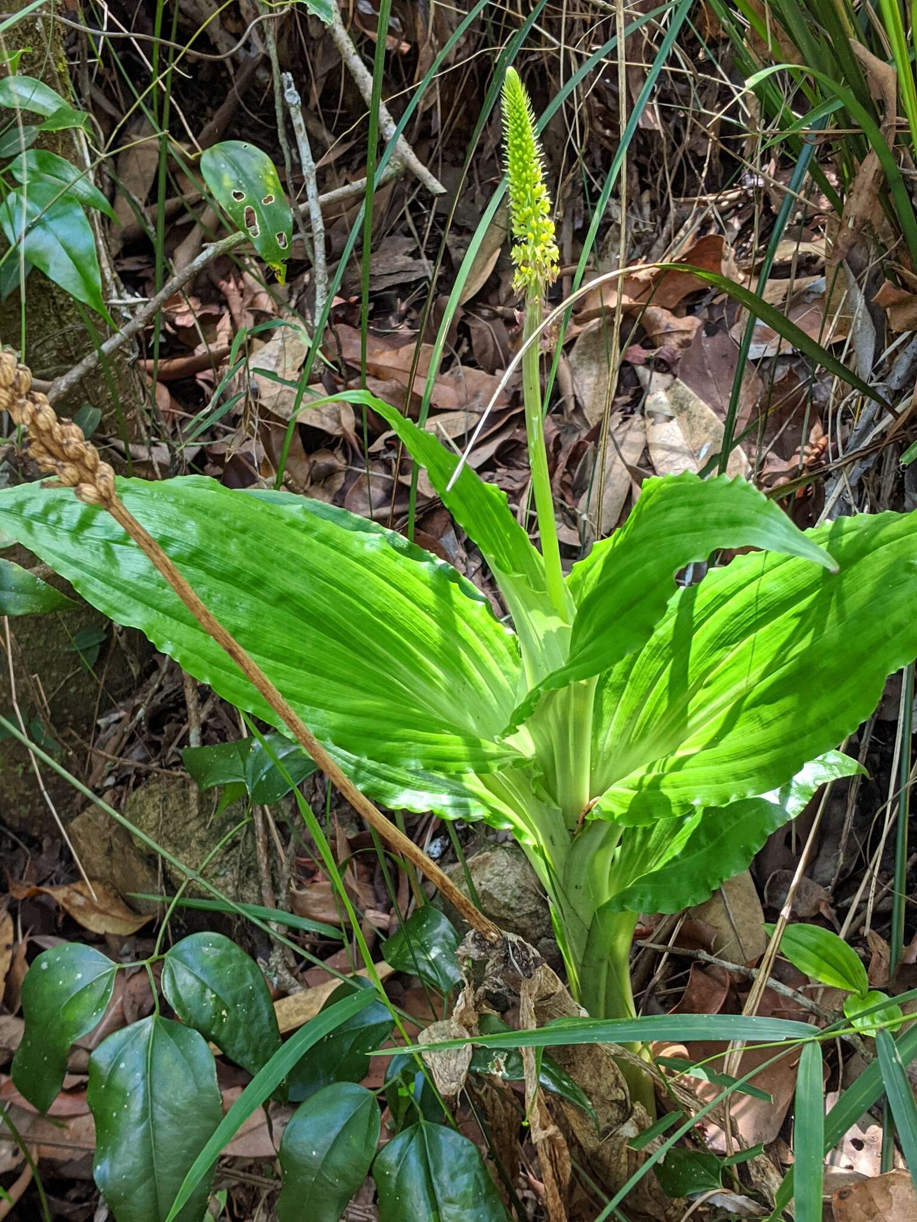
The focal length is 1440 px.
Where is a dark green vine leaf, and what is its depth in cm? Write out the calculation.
Position in the image: (59, 1015)
Edge pixels: (28, 1100), (85, 946)
Span in the image = √((85 − 28)² + (1100 − 946)²) = 164 px
Actual span ≈ 9.1 cm
Depth = focal length × actual span / span in the image = 1440 × 9.1 / 164 = 79.9 cm
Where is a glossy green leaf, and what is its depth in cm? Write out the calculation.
Position in the image: (489, 538)
Edge pixels: (365, 391), (565, 655)
Span in the image = √((565 − 365)² + (655 − 391)²) = 331 px
Actual span ≈ 18.0 cm
Depth = focal length × actual span / span in the image = 1440 × 18.0 / 331 = 78.3 cm
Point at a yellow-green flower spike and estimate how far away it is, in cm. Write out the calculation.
Position in the image: (527, 193)
Edge pixels: (513, 68), (539, 291)
Span in the image = √((539 − 513)² + (291 − 68)²) = 225 px
Actual span ≈ 11.5 cm
Depth = focal length × actual span / span in the image = 1440 × 11.5 / 225 = 73.6 cm
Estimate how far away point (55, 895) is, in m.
1.119
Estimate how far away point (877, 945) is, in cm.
96.0
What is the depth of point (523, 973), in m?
0.751
